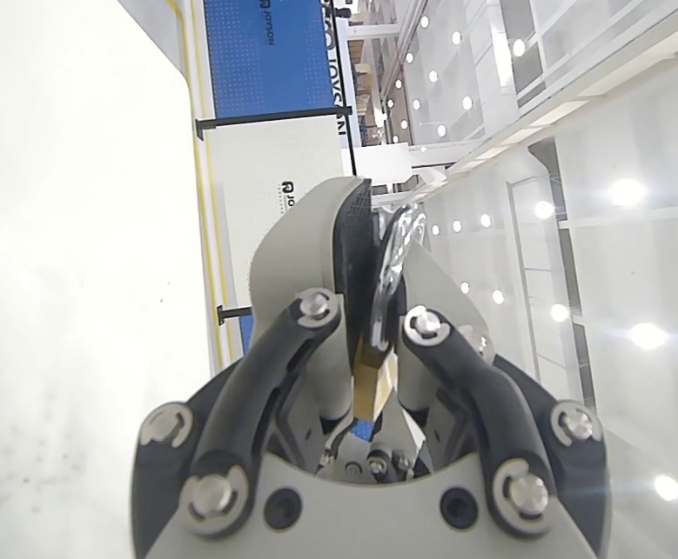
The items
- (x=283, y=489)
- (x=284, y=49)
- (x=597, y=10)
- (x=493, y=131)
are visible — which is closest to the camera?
(x=283, y=489)

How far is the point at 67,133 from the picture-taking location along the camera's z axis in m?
0.338

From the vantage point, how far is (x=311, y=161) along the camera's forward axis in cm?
312.1

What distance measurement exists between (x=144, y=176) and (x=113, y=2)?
0.614 feet

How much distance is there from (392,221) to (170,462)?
0.075 m

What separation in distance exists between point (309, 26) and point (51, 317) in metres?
3.295

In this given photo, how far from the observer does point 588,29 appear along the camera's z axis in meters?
4.235

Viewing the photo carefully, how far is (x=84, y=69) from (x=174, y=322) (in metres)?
0.318

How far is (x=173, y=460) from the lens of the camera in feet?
0.246

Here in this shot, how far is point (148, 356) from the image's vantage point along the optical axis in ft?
1.579

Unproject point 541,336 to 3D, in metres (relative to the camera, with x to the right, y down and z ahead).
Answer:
(2.872, 0.829, 5.785)

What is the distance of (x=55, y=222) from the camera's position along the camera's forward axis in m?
0.321

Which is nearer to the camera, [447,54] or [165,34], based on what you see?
[165,34]

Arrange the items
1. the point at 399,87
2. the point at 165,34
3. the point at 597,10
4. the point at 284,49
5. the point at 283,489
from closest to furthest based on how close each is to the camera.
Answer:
1. the point at 283,489
2. the point at 165,34
3. the point at 284,49
4. the point at 597,10
5. the point at 399,87

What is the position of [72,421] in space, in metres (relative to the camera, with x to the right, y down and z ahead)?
(-0.198, 0.105, 0.337)

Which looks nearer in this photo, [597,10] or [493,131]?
[597,10]

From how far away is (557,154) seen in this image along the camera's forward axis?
5.292 metres

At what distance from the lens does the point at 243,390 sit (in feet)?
0.259

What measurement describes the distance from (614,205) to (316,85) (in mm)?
3900

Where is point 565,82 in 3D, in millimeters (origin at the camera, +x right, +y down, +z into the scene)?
(2813, -2438, 4629)

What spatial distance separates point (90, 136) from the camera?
0.373 metres

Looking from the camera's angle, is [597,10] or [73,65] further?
[597,10]

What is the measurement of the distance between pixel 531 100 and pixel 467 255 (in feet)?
8.974
